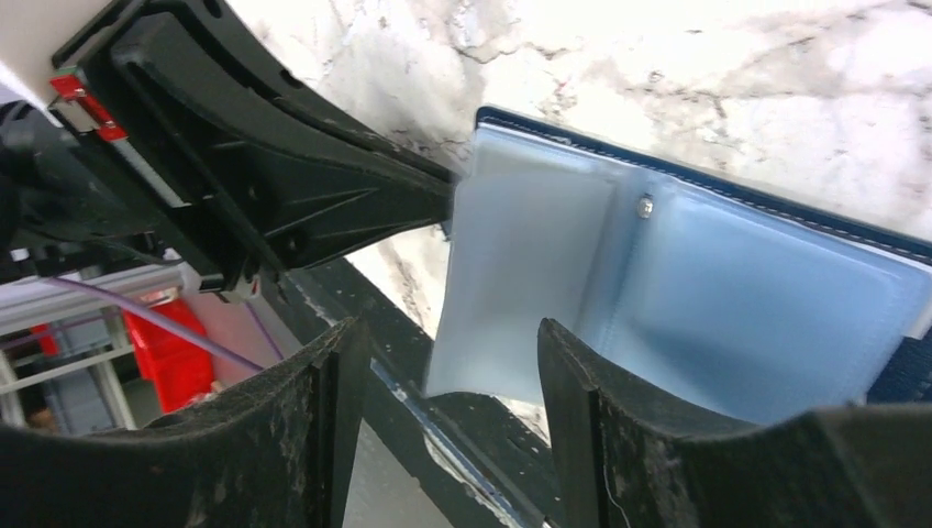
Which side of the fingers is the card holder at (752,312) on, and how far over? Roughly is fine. Should be 8 cm to the right.
